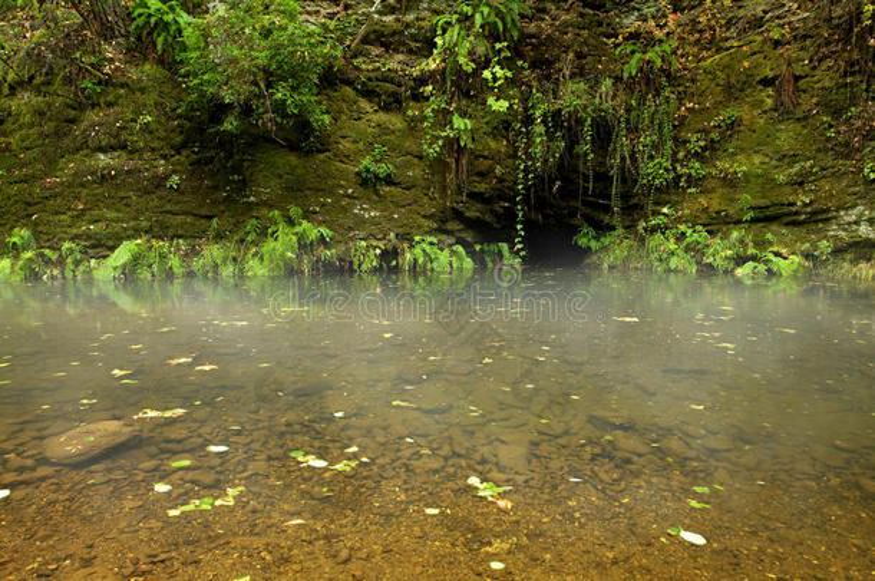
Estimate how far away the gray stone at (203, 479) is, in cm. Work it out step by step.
Edges: (185, 475), (220, 481)
Physical size ≈ 14.4 cm
Apparent size = √((220 - 185)² + (481 - 475)²) = 36 px
Focal length ≈ 470 px
Depth = focal length · physical size / apparent size = 470 · 14.4 / 36 = 188.0 cm
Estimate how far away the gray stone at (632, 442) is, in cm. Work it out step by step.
Edges: (610, 439), (653, 448)
Physical size ≈ 21.0 cm
Apparent size = √((653 - 610)² + (448 - 439)²) = 44 px
Depth = focal length · physical size / apparent size = 470 · 21.0 / 44 = 224.3 cm
